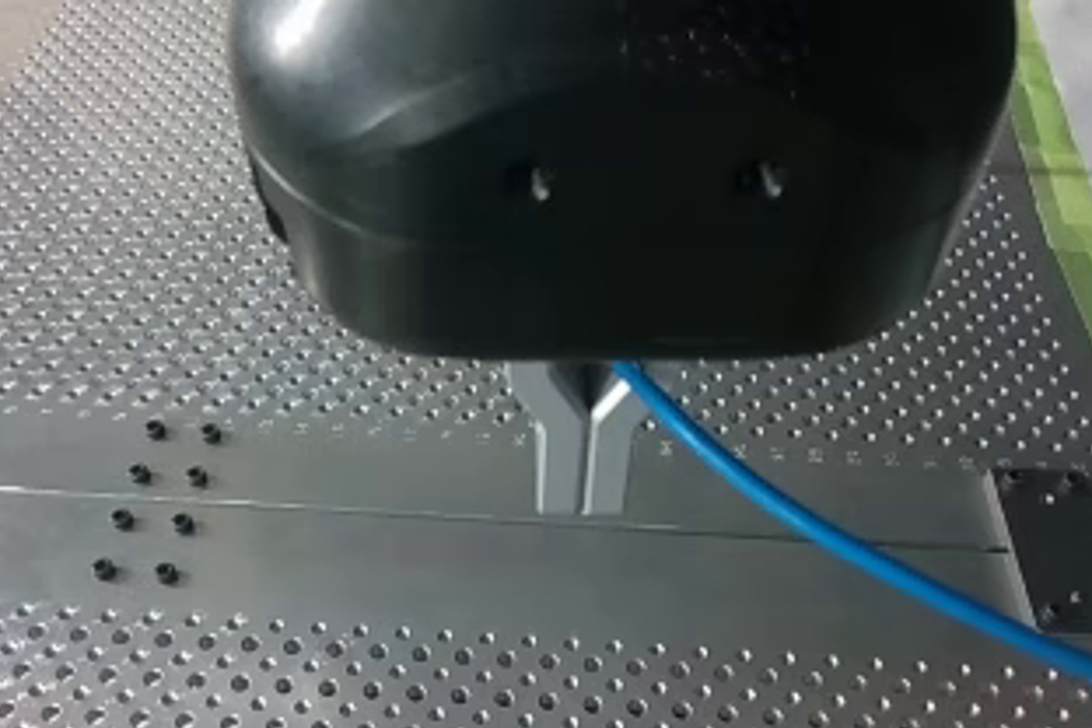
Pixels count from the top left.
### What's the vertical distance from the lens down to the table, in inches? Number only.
17.3

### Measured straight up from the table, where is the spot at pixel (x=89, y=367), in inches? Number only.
0.0

